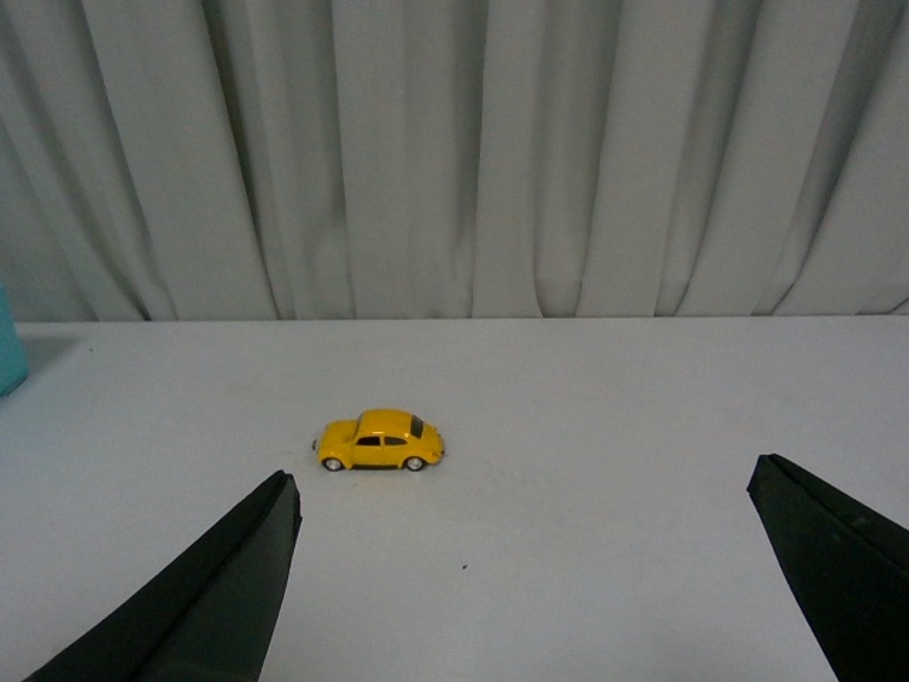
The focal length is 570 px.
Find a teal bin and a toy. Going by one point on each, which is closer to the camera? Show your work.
Teal bin: pixel (14, 370), depth ≈ 56.3 cm
Toy: pixel (389, 439), depth ≈ 43.7 cm
Comparison: 43.7 < 56.3
Closer: toy
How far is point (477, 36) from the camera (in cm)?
50.3
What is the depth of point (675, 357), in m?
0.601
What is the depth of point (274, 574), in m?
0.088
